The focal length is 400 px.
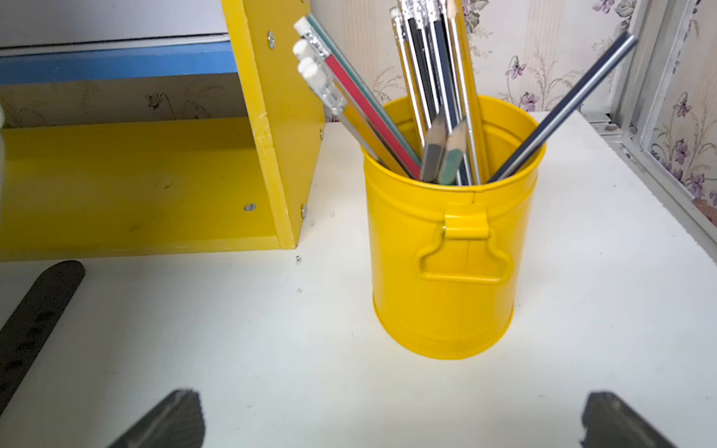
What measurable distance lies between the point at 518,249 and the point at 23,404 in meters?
0.278

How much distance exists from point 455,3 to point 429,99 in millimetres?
51

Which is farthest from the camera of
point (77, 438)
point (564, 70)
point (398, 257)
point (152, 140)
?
point (564, 70)

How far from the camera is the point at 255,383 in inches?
9.26

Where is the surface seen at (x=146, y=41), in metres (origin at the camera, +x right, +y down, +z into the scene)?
(-0.126, -0.102, 0.238)

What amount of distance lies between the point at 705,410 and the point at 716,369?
0.027 metres

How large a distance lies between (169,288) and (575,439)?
0.855 ft

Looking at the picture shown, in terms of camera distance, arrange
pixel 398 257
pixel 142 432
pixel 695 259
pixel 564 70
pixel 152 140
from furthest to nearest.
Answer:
pixel 564 70 > pixel 152 140 > pixel 695 259 > pixel 398 257 > pixel 142 432

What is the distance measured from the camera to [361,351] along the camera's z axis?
0.795 ft

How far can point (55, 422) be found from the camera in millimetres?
230

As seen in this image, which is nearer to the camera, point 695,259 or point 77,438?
point 77,438

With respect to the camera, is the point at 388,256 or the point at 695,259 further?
the point at 695,259

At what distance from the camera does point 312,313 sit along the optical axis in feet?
0.871

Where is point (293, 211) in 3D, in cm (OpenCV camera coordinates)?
(-4.8, -1.0, 30.8)

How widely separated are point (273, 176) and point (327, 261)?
0.229 feet

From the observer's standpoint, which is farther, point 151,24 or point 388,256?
point 151,24

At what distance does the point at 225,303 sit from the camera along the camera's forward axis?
0.916ft

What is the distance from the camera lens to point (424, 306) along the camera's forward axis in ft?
0.693

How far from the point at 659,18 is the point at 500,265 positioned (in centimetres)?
39.4

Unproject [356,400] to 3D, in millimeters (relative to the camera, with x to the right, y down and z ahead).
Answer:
(0, 86, 223)

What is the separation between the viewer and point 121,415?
0.230m

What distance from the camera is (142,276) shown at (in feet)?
1.000

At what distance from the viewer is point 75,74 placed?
239mm
